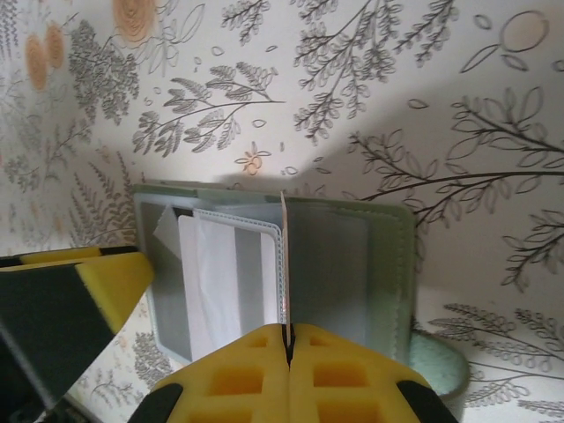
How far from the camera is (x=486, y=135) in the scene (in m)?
0.09

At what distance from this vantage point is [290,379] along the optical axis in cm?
6.4

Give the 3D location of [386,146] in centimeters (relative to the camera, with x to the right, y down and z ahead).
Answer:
(3.1, -2.0, 10.6)

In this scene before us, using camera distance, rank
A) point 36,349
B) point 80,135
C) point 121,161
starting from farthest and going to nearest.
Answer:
point 80,135, point 121,161, point 36,349

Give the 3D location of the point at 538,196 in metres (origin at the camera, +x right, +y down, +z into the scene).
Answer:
(0.063, -0.004, 0.084)

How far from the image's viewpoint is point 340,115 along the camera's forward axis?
11.4cm

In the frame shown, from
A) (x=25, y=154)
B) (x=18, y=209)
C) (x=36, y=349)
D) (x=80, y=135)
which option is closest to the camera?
(x=36, y=349)

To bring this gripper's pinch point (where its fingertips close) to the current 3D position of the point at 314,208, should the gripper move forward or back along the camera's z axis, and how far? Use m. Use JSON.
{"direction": "forward", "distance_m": 0.030}

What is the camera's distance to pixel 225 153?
0.15 meters

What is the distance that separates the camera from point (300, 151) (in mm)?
126

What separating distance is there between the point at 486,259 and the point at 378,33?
0.07m

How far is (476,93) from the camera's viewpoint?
8.8 centimetres

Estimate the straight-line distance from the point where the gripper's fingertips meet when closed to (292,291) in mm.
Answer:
38

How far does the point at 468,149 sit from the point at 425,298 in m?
0.05

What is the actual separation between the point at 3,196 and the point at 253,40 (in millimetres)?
416

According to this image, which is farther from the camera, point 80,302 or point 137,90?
point 137,90

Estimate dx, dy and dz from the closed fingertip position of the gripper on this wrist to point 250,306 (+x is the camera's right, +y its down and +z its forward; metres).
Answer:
(-0.015, 0.002, 0.045)

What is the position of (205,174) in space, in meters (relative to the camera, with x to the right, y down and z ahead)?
(-0.037, -0.017, 0.162)

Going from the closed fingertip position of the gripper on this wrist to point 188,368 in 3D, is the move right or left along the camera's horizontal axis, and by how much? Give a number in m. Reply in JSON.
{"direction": "left", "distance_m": 0.020}

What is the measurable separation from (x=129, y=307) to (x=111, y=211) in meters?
0.09

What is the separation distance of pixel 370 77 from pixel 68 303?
0.479 ft

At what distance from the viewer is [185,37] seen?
15.3 centimetres

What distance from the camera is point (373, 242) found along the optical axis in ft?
0.36

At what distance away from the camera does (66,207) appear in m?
0.28

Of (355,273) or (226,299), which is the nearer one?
(355,273)

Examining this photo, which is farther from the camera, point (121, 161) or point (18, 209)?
point (18, 209)

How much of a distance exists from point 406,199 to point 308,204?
0.04 m
